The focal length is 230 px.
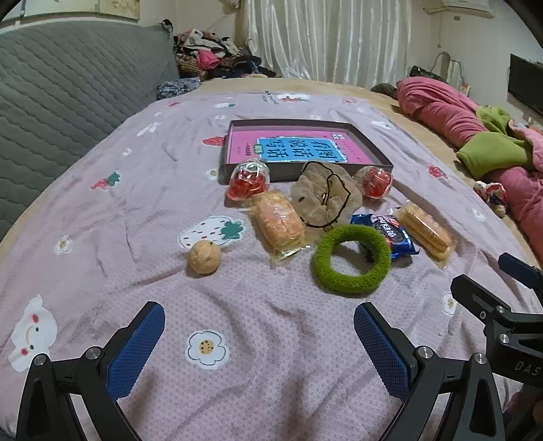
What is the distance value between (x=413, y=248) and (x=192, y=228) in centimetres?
26.5

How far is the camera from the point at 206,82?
1.449 m

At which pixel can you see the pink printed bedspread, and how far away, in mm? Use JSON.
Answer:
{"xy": [265, 409], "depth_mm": 122}

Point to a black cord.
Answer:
[349,194]

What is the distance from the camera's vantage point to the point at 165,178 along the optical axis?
35.6cm

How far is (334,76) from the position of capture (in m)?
2.310

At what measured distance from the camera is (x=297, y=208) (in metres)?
0.271

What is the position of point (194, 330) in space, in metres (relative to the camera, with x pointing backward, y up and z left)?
(-0.169, -0.093, 0.066)

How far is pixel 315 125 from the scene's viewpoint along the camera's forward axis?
0.534 metres

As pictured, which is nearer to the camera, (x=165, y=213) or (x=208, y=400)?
(x=208, y=400)

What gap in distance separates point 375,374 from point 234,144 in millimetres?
468

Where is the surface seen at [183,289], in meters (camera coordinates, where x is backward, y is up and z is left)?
(-0.199, -0.065, 0.084)

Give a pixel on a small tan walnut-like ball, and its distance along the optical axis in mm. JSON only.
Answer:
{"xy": [203, 257], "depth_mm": 214}

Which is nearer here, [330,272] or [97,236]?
[330,272]

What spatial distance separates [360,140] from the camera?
495mm

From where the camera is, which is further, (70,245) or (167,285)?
(70,245)

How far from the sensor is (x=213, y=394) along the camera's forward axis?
0.129 metres

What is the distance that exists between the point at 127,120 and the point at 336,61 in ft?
8.468

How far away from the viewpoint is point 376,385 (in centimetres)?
12.9

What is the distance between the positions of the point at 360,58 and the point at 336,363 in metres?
3.176
